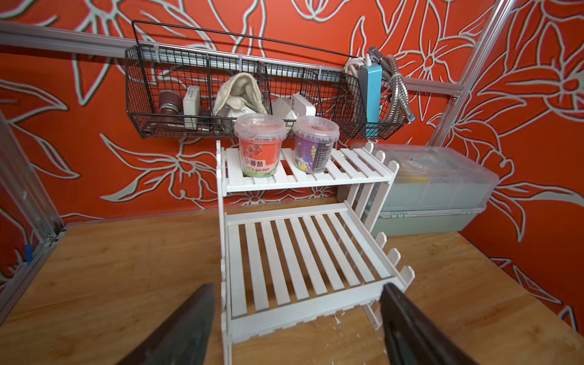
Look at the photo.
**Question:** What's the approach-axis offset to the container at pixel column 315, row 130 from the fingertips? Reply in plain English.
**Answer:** The forward distance from the fingertips along the gripper's axis to the container at pixel column 315, row 130 is 23.1 centimetres.

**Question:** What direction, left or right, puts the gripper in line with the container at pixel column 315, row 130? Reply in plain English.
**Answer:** For alignment with the container at pixel column 315, row 130, the direction of travel is right.

